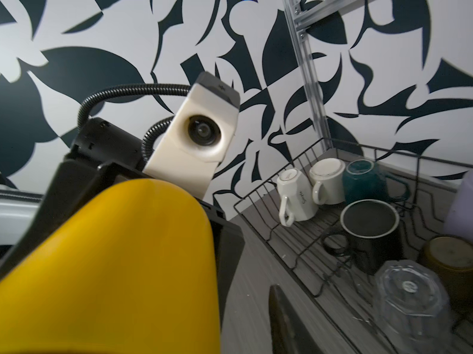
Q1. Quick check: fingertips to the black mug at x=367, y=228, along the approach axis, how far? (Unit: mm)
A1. approx. 182 mm

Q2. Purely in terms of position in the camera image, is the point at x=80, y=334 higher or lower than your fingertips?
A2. lower

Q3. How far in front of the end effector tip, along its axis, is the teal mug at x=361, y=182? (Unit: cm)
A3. approx. 27.3 cm

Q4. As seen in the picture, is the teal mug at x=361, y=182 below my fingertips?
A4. no

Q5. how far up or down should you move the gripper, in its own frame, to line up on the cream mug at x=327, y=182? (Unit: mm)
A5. 125 mm down

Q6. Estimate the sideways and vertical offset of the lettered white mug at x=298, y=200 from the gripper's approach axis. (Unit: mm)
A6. 136 mm to the right; 165 mm down

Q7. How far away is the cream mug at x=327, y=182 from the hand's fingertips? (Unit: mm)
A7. approx. 427 mm

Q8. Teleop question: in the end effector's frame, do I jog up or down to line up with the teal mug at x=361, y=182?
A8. down

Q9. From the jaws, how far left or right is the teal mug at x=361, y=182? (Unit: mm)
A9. 226 mm to the right

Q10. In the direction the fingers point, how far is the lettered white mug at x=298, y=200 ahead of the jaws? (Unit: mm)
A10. approx. 342 mm

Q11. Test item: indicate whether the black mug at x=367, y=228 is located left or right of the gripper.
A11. right

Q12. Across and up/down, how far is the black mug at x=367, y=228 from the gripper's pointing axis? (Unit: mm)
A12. 193 mm to the right; 111 mm down

